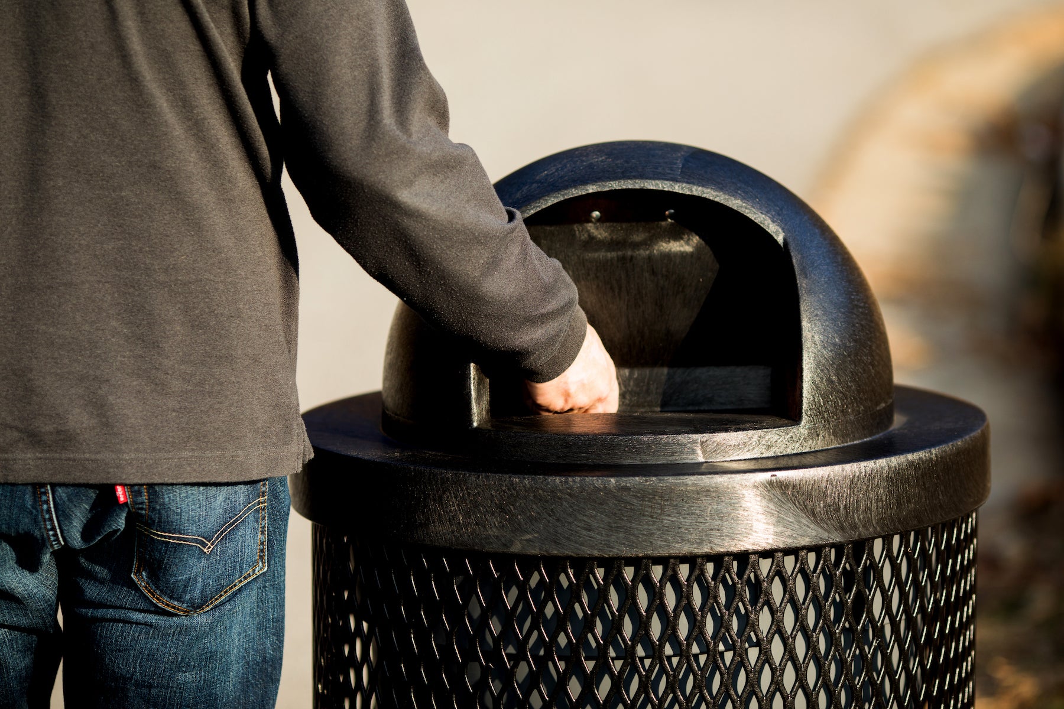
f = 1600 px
distance camera to the spot at pixel (x=466, y=267):
4.4 feet.
distance camera to the trash can rim at (x=646, y=493):
4.6 feet.
distance camera to the spot at pixel (x=501, y=405):
5.4 feet.
distance camera to the shirt cuff at (x=561, y=351):
4.8 feet.
